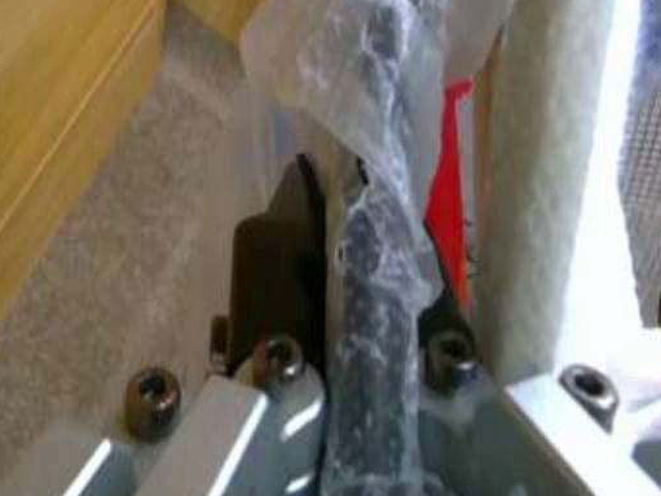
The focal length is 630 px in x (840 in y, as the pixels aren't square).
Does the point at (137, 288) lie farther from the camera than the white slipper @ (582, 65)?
yes
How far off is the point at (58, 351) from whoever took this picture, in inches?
About 19.1 inches from the camera.
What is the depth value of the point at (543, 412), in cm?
9.0 centimeters, roughly.
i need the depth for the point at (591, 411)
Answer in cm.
Estimated at 9.7 centimeters.
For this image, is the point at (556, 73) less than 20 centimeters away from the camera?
yes
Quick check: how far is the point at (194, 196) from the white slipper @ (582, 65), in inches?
roughly 19.3 inches
